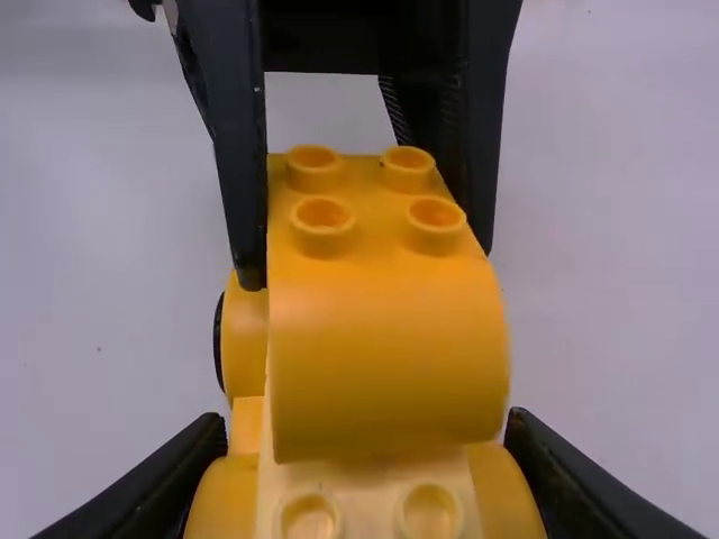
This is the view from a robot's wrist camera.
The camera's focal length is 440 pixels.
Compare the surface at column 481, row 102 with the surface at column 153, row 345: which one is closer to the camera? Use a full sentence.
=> In this photo, of the surface at column 481, row 102 and the surface at column 153, row 345, the one closer to the camera is the surface at column 481, row 102.
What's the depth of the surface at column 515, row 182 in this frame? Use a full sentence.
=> The camera depth at the surface at column 515, row 182 is 18.6 cm.
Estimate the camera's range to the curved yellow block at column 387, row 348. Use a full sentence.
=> The distance between the lens and the curved yellow block at column 387, row 348 is 5.4 cm.
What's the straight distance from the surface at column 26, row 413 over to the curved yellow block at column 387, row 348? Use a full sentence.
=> The distance from the surface at column 26, row 413 to the curved yellow block at column 387, row 348 is 11.0 cm.
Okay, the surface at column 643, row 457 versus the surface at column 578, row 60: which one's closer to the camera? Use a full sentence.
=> In the depth comparison of the surface at column 643, row 457 and the surface at column 578, row 60, the closer one is the surface at column 643, row 457.
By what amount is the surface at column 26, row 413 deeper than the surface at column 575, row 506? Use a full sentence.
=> The distance from the camera to the surface at column 26, row 413 exceeds that to the surface at column 575, row 506 by 5.0 cm.
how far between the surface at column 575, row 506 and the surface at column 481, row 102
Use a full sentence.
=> The estimated distance from the surface at column 481, row 102 to the surface at column 575, row 506 is 6.4 cm.
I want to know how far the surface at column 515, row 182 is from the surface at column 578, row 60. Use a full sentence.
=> The distance of the surface at column 515, row 182 from the surface at column 578, row 60 is about 15.7 cm.
